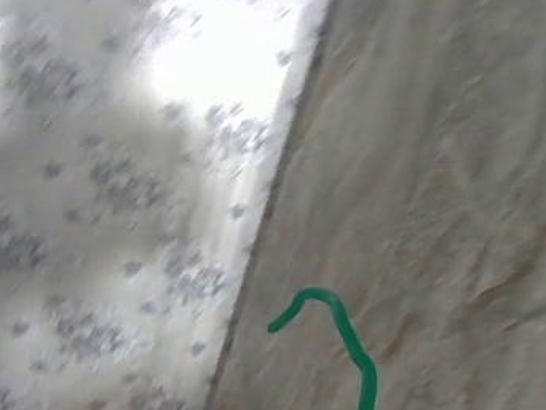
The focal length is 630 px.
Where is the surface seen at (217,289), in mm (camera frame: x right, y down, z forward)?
(-42, 67, 492)

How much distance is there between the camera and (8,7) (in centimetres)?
39.9

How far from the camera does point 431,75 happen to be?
31.2 cm

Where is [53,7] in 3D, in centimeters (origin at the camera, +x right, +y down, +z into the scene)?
(-13.0, -11.7, 40.6)

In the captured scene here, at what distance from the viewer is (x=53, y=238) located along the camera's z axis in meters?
0.443

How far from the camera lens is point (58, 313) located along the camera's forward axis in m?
0.457

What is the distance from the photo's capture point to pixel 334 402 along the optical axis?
0.326m

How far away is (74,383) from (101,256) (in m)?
0.104

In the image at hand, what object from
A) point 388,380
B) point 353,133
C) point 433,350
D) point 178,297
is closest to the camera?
point 433,350

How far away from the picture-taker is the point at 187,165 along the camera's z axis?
45.8 cm

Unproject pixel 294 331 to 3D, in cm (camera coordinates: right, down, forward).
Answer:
(1.4, 7.9, 38.6)

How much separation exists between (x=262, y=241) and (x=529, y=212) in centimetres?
26.5

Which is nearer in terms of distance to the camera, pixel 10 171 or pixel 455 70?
pixel 455 70

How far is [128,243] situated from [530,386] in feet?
1.045

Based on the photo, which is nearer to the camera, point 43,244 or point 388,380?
point 388,380

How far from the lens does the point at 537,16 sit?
0.252 meters

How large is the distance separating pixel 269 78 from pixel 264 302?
0.159 m

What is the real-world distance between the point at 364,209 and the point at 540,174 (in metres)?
0.123

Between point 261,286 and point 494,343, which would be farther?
point 261,286

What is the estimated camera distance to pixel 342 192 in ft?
1.208

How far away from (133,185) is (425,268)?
0.789 ft

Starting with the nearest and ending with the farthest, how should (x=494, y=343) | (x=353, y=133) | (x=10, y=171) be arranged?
(x=494, y=343) < (x=353, y=133) < (x=10, y=171)

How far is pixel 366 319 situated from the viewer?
31.6 centimetres
